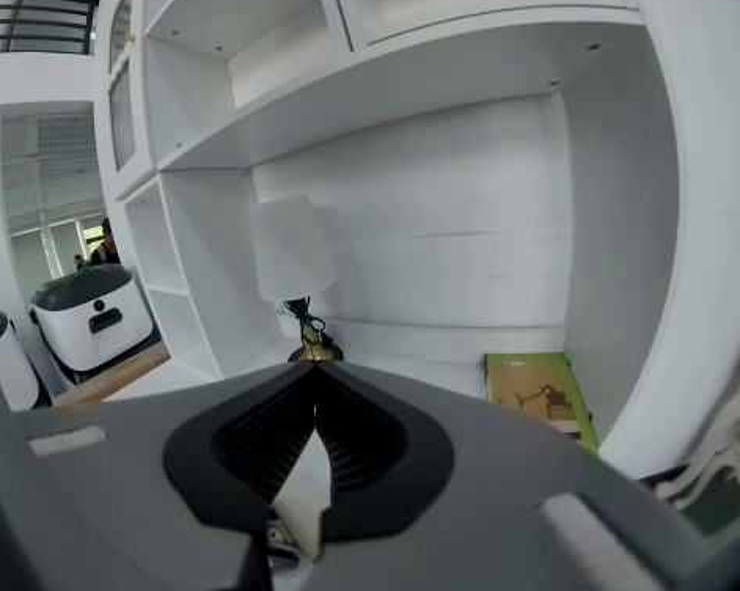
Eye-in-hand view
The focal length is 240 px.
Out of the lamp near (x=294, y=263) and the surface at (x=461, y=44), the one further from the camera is the lamp near (x=294, y=263).
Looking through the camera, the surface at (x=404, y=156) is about 0.39 m away.
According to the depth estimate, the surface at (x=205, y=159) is 0.31 m from the camera.
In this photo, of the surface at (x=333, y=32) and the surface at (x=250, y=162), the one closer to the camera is the surface at (x=333, y=32).
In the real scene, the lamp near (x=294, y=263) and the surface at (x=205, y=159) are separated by 0.26 m, point to point.
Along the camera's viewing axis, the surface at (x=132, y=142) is 0.27 m out.
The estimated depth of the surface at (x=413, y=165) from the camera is 0.40 m.
